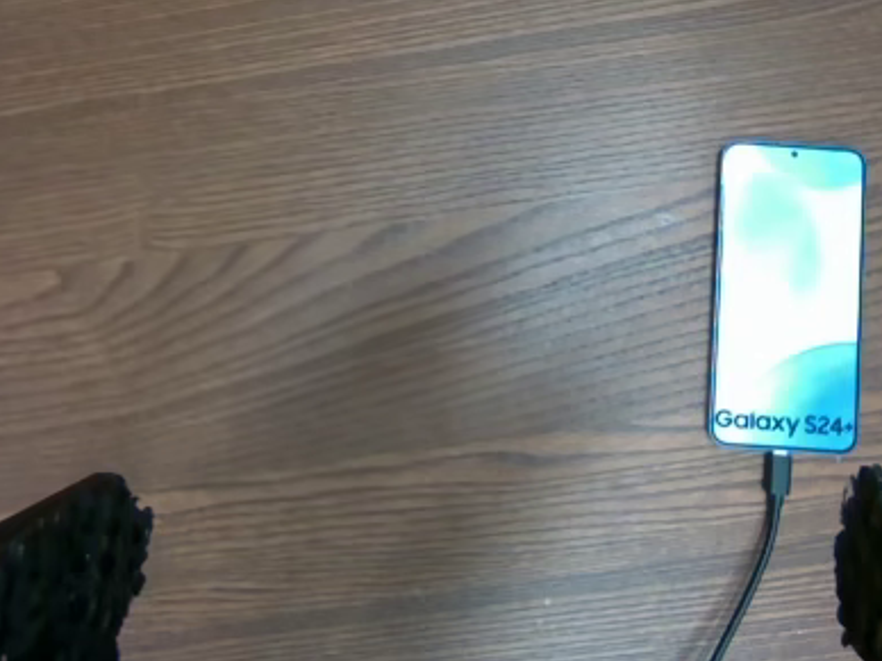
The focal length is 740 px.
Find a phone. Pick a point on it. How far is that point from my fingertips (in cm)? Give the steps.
Where the fingertips would meet: at (492, 517), depth ≈ 9.5 cm
Phone: at (794, 187), depth ≈ 38.6 cm
Ahead = object depth − fingertip depth = 38.6 − 9.5 = 29.1 cm
Right of the fingertips ≈ 15.5 cm
Down from the fingertips ≈ -6.9 cm
Total distance = √(ahead² + right² + down²) = √(29.1² + 15.5² + (-6.9)²) = 33.7 cm
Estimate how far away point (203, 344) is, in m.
0.389
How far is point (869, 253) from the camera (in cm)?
39.1
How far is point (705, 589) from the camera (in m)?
0.377
